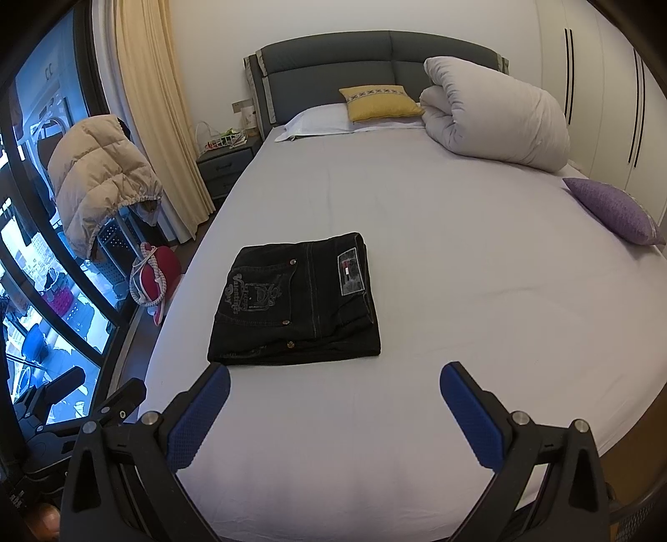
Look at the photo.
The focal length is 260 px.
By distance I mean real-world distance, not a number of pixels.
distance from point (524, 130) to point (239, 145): 164.5 cm.
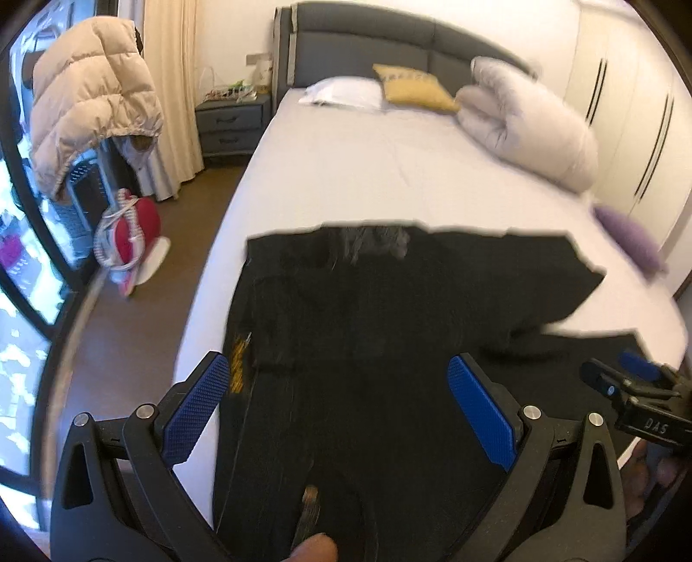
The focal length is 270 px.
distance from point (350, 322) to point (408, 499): 20.5 cm.
